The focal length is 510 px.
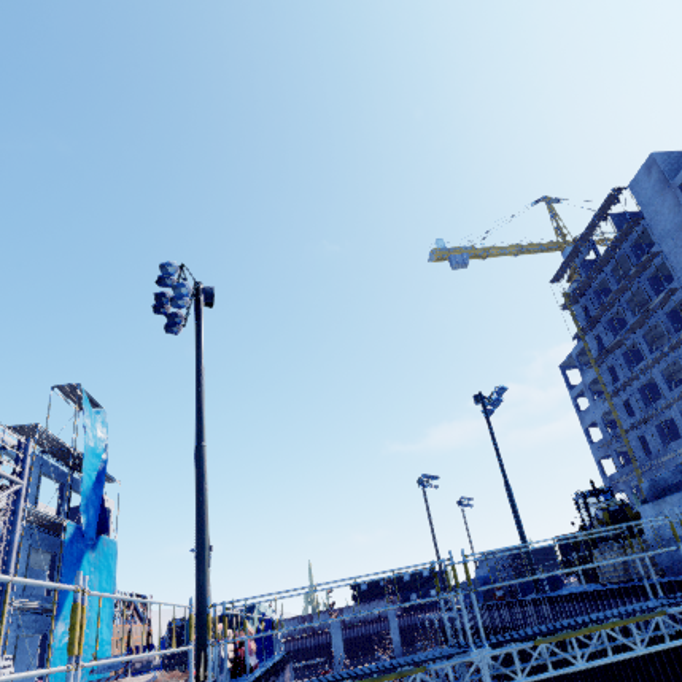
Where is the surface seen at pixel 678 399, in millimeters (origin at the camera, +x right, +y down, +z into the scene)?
(30364, 5209, 43292)

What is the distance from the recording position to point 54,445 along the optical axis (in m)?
29.9

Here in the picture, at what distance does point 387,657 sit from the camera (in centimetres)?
5158

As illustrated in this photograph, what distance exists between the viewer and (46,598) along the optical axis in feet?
96.5

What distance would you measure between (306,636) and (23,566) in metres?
47.1

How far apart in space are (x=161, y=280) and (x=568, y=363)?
59113mm

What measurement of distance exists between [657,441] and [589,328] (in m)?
14.2

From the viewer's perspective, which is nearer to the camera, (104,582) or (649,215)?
(104,582)

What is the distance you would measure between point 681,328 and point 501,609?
31.6 m

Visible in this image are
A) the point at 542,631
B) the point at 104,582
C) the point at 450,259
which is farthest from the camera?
the point at 450,259

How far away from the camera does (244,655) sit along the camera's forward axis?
44.0 ft

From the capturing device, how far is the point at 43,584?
3.55 meters

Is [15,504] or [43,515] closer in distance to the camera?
[15,504]

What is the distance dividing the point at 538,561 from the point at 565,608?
2544 inches

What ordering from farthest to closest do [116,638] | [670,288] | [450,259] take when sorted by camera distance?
[450,259], [670,288], [116,638]

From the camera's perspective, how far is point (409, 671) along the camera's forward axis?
7.45 m

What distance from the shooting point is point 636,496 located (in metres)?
52.2

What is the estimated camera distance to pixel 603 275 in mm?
53032

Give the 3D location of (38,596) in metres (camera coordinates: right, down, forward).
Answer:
(-15.73, 13.45, 28.62)

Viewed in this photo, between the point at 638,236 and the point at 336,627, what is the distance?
42.3m

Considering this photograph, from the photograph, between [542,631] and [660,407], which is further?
[660,407]

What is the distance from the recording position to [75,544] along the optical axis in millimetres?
29356

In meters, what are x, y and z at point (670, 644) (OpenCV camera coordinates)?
(5.17, 4.73, 7.64)
